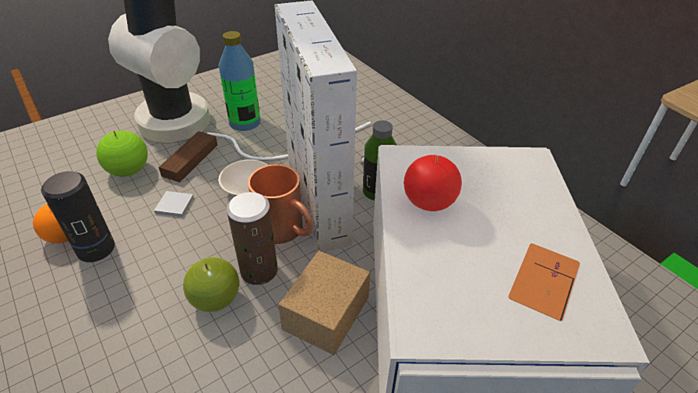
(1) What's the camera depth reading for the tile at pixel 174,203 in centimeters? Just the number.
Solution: 79.4
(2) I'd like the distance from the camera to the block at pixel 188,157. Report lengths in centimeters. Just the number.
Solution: 85.9
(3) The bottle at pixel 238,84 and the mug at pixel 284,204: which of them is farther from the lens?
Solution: bottle
